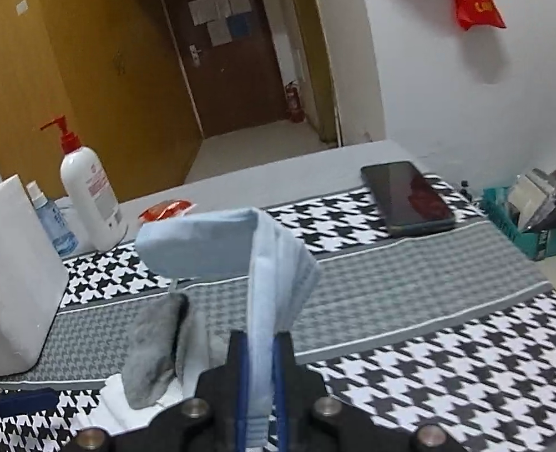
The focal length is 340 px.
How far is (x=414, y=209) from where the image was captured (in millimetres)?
346

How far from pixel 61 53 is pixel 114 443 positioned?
1.67 m

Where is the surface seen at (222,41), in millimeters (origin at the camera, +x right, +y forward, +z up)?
(-586, 3350, 2054)

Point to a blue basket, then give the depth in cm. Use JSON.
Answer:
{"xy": [520, 230], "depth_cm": 120.2}

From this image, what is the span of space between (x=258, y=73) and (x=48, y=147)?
2.76 m

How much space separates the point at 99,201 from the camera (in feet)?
1.36

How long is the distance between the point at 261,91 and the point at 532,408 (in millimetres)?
3909

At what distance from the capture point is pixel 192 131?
11.275 ft

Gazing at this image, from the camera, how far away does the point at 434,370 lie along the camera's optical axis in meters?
0.20

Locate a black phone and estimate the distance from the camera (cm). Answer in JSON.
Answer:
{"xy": [409, 196], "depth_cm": 36.9}

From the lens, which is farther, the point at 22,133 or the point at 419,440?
the point at 22,133

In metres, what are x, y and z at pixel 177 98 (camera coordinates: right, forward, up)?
(-0.973, 3.114, 1.286)

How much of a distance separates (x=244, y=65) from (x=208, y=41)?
1.624 ft

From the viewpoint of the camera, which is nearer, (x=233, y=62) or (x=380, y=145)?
(x=380, y=145)

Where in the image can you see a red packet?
[167, 210]

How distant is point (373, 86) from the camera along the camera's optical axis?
1298mm

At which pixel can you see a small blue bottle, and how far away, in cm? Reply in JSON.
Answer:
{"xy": [54, 219], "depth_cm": 44.5}

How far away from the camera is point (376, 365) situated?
0.21 metres

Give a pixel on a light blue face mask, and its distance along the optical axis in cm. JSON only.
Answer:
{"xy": [253, 252], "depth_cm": 12.5}

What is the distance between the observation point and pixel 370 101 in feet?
4.59

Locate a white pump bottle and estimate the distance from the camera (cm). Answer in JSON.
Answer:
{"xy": [90, 196], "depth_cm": 39.9}

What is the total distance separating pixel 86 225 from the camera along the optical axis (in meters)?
0.41

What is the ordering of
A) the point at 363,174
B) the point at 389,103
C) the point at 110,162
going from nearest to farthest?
1. the point at 363,174
2. the point at 389,103
3. the point at 110,162
